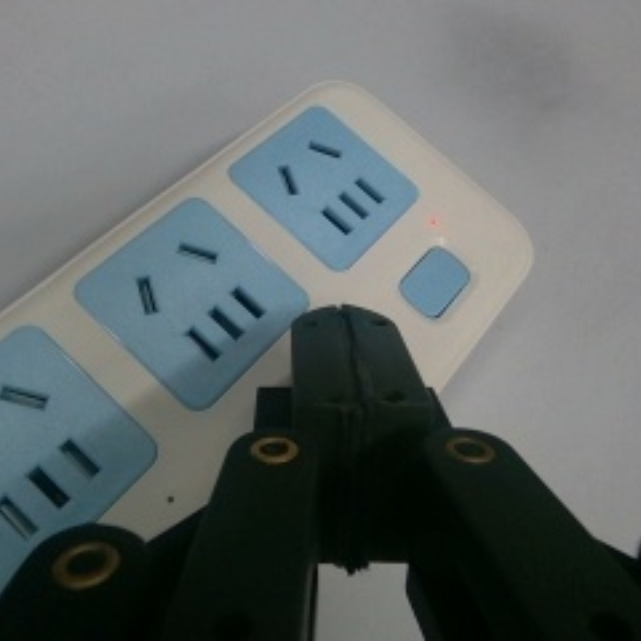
The direct distance between the blue switch near (x=434, y=281) and the small red light near (x=439, y=241) works out to 1.1 cm.
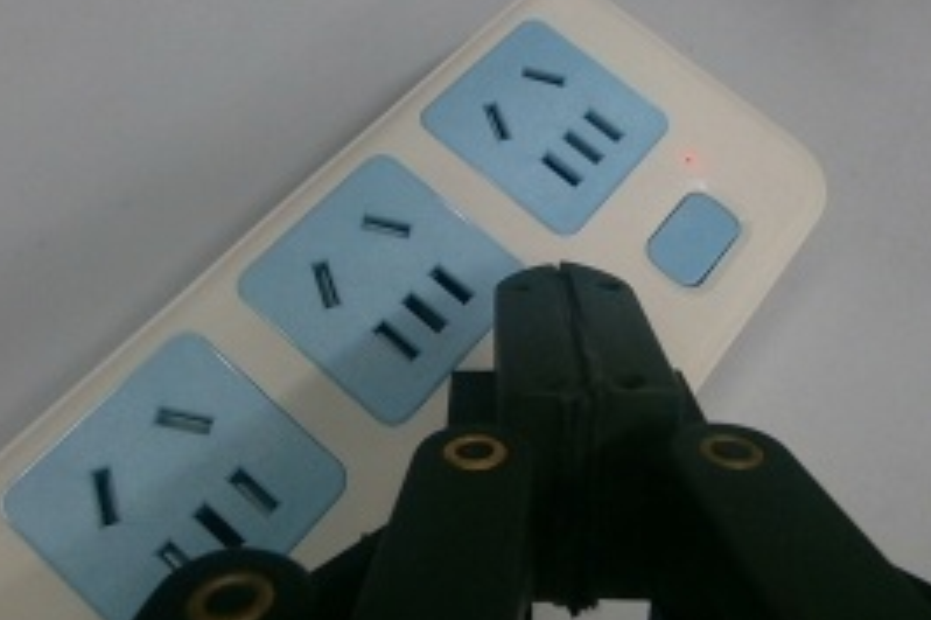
The direct distance between the blue switch near (x=694, y=239) and the cream power strip near (x=341, y=334) works out to 6.2 cm.
